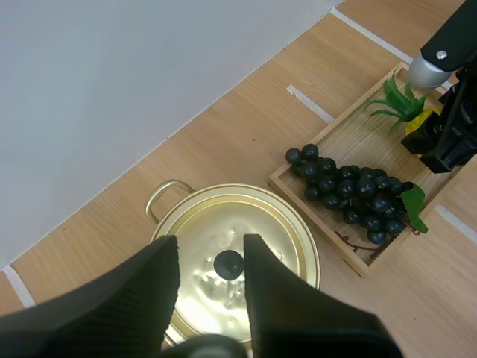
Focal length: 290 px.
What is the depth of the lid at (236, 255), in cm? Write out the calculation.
Actual size: about 15.0 cm
Edges: (226, 184), (248, 340)
Size in the image = sqrt((248 - 226)^2 + (340 - 184)^2) = 158 px
Depth = focal length * actual size / size in the image = 290 * 15.0 / 158 = 27.5 cm
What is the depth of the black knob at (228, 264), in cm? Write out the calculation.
Actual size: about 2.5 cm
Edges: (218, 275), (239, 254)
Size in the image = sqrt((239 - 218)^2 + (275 - 254)^2) = 30 px
Depth = focal length * actual size / size in the image = 290 * 2.5 / 30 = 24.2 cm
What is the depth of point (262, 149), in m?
0.406
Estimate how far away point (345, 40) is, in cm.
46.3
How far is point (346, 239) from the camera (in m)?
0.345
